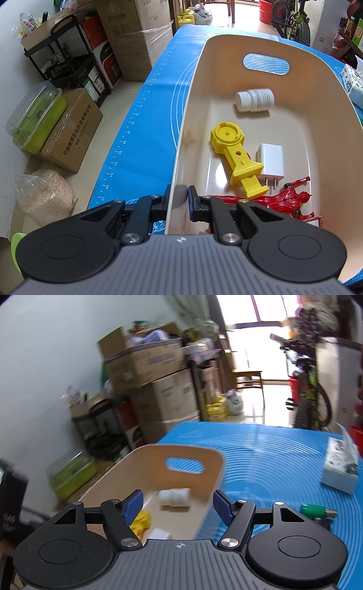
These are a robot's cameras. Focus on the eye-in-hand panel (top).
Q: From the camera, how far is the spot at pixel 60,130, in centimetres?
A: 60.9
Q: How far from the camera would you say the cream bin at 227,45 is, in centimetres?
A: 20.9
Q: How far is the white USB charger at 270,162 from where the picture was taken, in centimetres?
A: 19.0
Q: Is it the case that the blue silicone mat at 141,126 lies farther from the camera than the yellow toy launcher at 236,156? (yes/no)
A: yes
